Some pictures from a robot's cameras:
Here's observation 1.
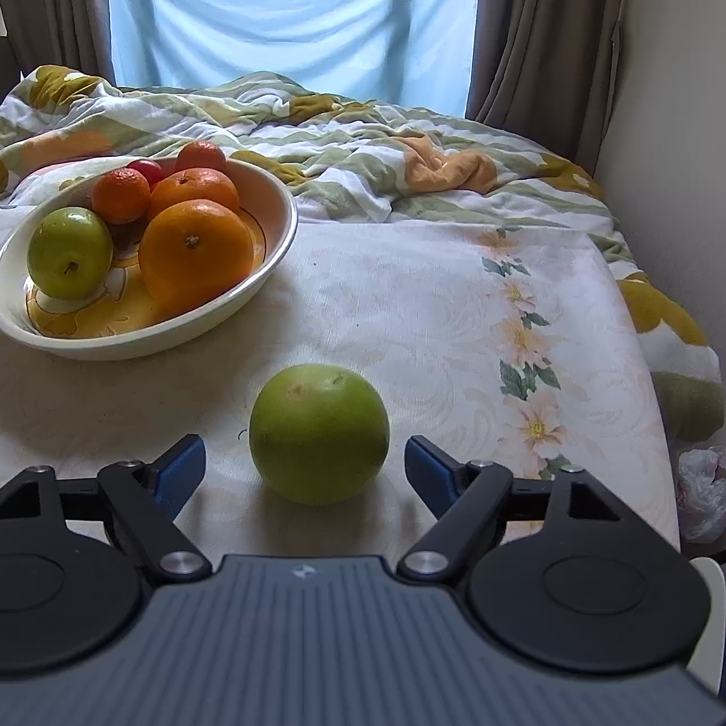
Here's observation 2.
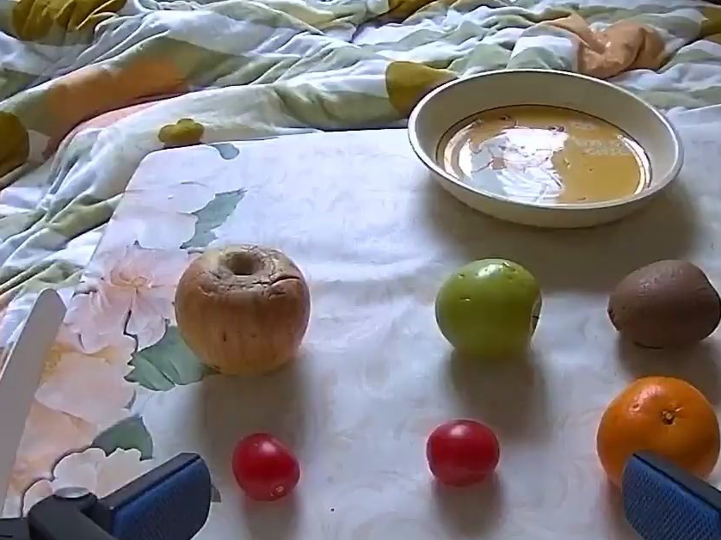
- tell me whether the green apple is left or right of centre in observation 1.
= left
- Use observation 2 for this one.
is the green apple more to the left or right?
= right
